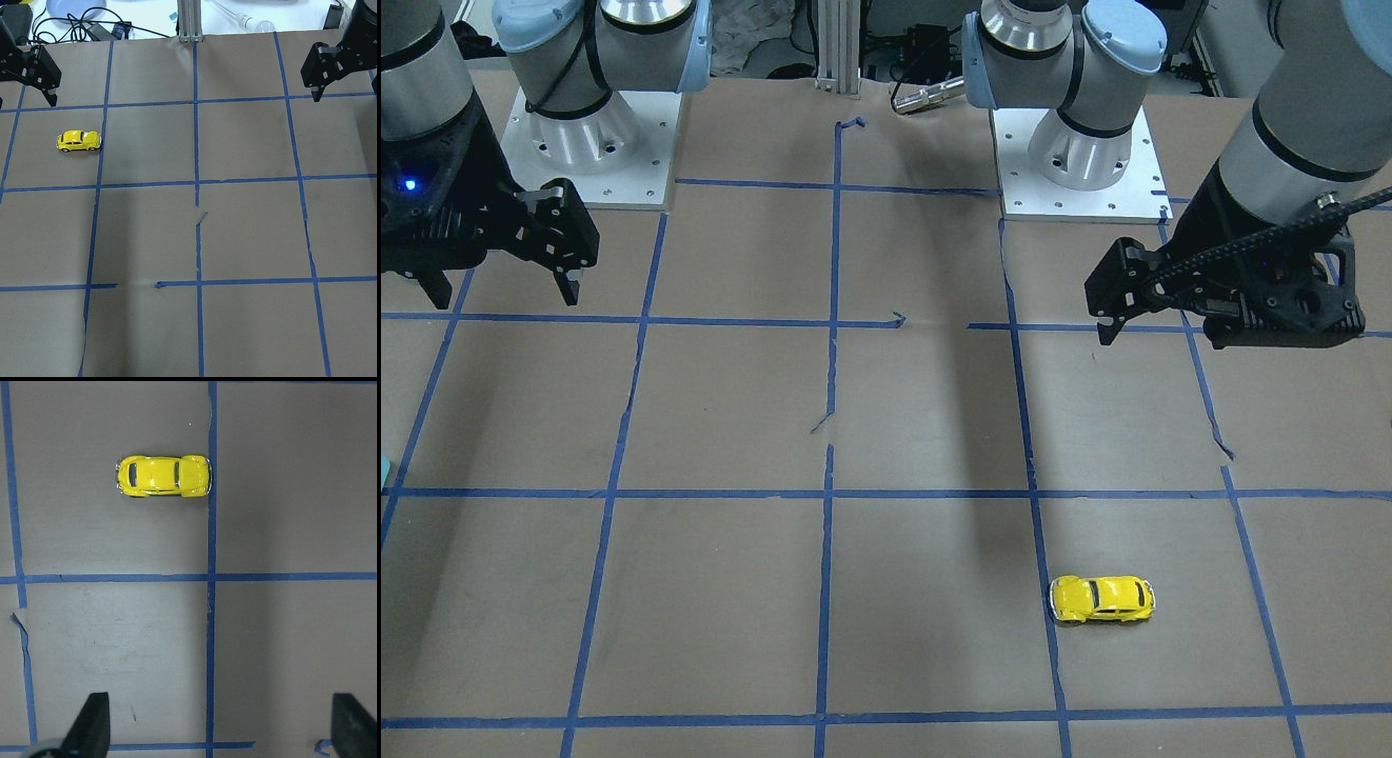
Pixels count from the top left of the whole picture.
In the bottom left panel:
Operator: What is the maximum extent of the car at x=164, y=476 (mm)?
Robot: 115
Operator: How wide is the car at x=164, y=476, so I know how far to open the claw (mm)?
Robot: 44
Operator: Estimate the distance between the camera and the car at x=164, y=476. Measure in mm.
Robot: 414
